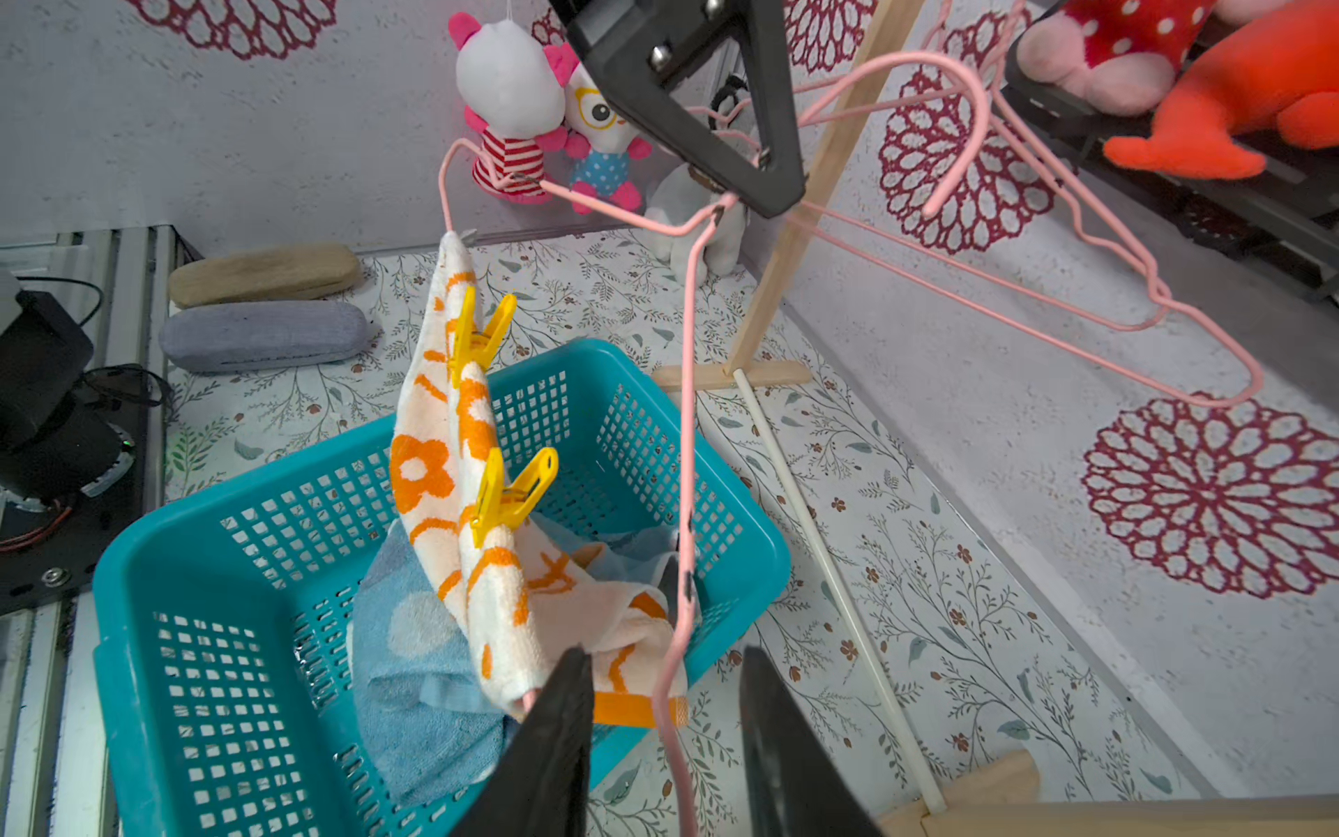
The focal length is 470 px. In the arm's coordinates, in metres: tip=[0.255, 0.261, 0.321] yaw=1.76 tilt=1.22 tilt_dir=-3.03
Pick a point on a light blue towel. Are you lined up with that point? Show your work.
Light blue towel: pixel (429, 725)
Where the gripper would land, going straight down: (569, 811)
Gap right in the picture ≈ -0.095 m
Gap up in the picture ≈ 0.036 m
Picture right, in the arm's axes = (cos(yaw), sin(yaw)) = (cos(1.76), sin(1.76)) = (-0.188, 0.982)
Picture up, in the arm's axes = (-sin(yaw), cos(yaw)) = (-0.982, -0.188)
Move = gap right × picture right + gap up × picture up = -0.095 × (-0.188, 0.982) + 0.036 × (-0.982, -0.188) = (-0.017, -0.100) m
New position = tip + move = (0.255, 0.261) + (-0.017, -0.100) = (0.238, 0.161) m
Length of the move = √((-0.017)² + (-0.100)²) = 0.101 m
Lined up (within 0.02 m)? 0.101 ≥ 0.02, so no
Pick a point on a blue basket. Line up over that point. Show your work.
Blue basket: pixel (225, 585)
Where the gripper would land, going straight down: (569, 811)
Gap right in the picture ≈ -0.244 m
Gap up in the picture ≈ 0.101 m
Picture right, in the arm's axes = (cos(yaw), sin(yaw)) = (cos(1.76), sin(1.76)) = (-0.188, 0.982)
Picture up, in the arm's axes = (-sin(yaw), cos(yaw)) = (-0.982, -0.188)
Move = gap right × picture right + gap up × picture up = -0.244 × (-0.188, 0.982) + 0.101 × (-0.982, -0.188) = (-0.053, -0.259) m
New position = tip + move = (0.255, 0.261) + (-0.053, -0.259) = (0.202, 0.002) m
Length of the move = √((-0.053)² + (-0.259)²) = 0.264 m
Lined up before the move (within 0.02 m)? 0.264 ≥ 0.02, so no
